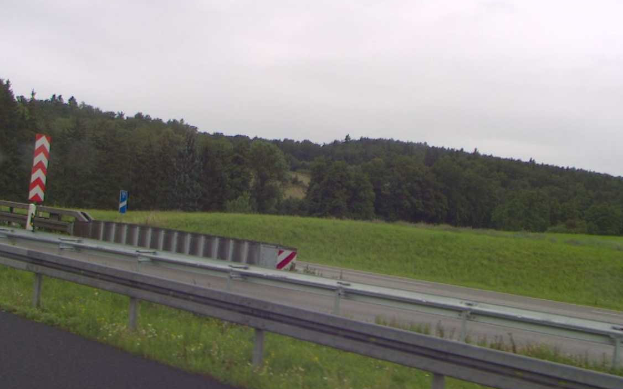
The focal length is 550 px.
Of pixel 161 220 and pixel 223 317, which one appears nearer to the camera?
pixel 223 317

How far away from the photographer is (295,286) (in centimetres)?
940

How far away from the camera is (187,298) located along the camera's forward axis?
20.8ft

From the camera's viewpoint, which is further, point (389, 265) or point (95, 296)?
point (389, 265)

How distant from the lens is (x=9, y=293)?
8.34 m

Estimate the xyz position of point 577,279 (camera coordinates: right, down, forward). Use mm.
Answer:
(13427, 4138, 27581)

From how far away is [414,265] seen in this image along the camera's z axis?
3018 cm

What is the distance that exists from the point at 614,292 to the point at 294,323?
25443mm

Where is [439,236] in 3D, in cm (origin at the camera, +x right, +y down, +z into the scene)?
(794, 254, 3396)

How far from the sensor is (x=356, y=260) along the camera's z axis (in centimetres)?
3119

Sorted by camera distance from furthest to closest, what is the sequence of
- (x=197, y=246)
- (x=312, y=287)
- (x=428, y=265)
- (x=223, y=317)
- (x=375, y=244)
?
(x=375, y=244)
(x=428, y=265)
(x=197, y=246)
(x=312, y=287)
(x=223, y=317)

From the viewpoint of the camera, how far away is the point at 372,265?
1202 inches

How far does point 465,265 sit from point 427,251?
269 centimetres

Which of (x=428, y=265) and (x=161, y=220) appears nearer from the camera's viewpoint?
(x=428, y=265)

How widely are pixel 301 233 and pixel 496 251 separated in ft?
39.5

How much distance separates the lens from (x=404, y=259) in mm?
31252

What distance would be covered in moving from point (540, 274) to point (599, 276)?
2.80m

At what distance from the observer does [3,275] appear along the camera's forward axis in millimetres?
9821

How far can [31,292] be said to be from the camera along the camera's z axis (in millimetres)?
8857

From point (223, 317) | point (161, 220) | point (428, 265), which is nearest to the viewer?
point (223, 317)

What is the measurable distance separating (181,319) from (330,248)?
24667 millimetres

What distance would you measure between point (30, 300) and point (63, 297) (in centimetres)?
50

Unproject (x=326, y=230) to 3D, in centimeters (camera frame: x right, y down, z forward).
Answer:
(95, 231, 3576)
